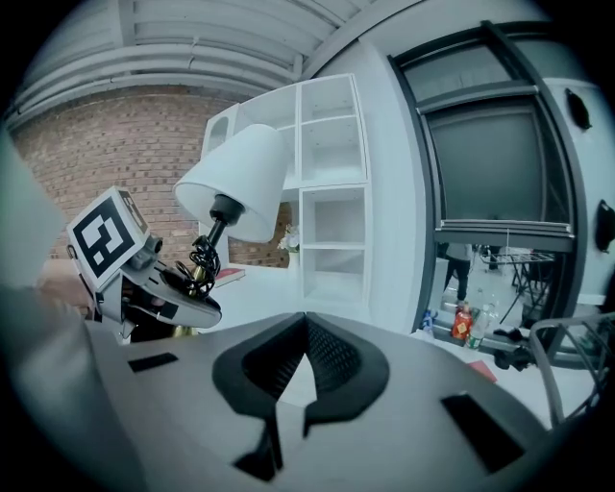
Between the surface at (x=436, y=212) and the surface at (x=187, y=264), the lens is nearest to the surface at (x=436, y=212).
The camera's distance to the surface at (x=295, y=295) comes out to 26.6 in.
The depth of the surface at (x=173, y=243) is 34.2 in.
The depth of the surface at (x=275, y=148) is 7.6 in.
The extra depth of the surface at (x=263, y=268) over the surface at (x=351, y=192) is 13.1 in.
